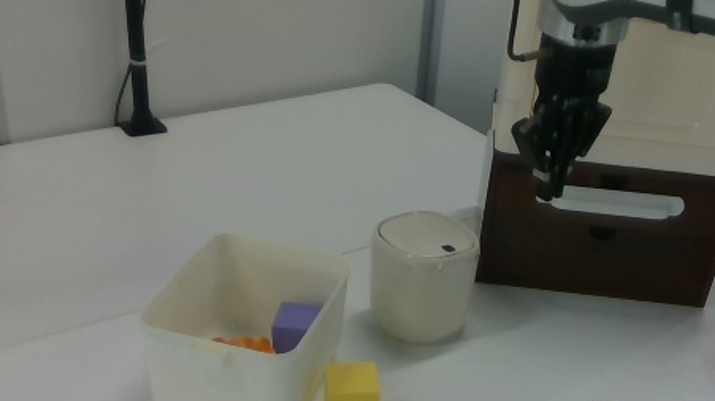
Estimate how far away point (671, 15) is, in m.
0.717
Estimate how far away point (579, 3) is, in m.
0.770
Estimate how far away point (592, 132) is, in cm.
102.4
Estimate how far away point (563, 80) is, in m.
0.937
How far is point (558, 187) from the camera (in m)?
1.044
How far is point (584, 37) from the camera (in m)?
0.894
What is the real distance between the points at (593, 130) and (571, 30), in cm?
14.6
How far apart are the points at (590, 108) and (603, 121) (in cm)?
4.4
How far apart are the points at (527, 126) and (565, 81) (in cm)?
5.7
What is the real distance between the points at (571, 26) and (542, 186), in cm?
18.3
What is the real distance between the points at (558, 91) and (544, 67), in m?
0.027
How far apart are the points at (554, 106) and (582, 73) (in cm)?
4.5
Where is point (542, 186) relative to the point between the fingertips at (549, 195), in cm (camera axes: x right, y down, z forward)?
-1.0, -0.7, -2.4
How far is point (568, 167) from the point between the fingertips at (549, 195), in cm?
3.9
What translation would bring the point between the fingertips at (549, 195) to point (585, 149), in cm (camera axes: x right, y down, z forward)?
3.6, -4.6, -2.1
